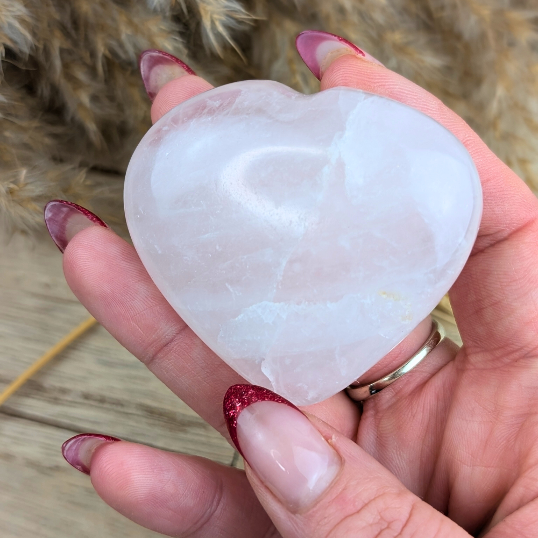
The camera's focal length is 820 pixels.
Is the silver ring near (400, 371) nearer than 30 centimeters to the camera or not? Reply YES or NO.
YES
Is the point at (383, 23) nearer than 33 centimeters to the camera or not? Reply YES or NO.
YES
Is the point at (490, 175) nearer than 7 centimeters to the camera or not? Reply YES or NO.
NO
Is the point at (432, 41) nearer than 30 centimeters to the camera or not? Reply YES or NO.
YES
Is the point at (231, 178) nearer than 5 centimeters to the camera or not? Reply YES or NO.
NO
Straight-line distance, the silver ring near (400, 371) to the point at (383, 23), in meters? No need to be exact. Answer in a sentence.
The vector from the silver ring near (400, 371) to the point at (383, 23) has a length of 0.07 meters.
